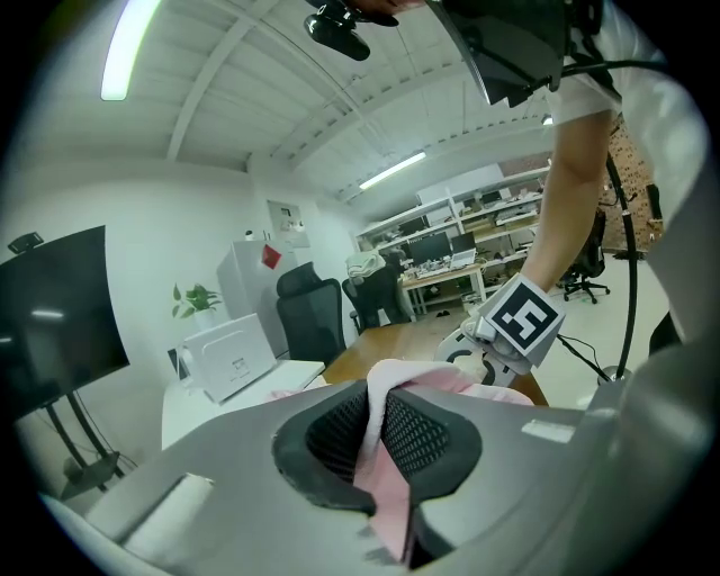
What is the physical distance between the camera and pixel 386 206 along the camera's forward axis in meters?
3.872

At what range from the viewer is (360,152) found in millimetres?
2230

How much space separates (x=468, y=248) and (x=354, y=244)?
2.116 m

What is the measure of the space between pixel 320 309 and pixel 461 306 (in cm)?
244.0

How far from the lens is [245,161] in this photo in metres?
1.567

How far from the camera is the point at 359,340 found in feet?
2.587

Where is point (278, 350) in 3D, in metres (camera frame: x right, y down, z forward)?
(-0.602, 0.422, 1.078)

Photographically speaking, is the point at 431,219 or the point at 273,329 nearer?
the point at 273,329

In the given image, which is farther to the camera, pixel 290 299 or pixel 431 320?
pixel 290 299

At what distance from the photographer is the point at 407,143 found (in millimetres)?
2219

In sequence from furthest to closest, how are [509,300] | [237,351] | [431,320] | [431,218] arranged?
1. [431,218]
2. [431,320]
3. [237,351]
4. [509,300]

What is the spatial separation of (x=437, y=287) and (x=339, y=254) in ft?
6.438

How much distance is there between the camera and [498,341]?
165 mm

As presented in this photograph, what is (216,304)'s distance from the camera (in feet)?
3.879

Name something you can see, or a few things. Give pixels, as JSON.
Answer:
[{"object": "pink cloth", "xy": [377, 450]}]

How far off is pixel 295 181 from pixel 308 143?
0.540m

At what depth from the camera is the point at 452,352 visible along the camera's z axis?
0.209m

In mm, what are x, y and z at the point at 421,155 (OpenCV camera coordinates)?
(820, -1957, 2034)
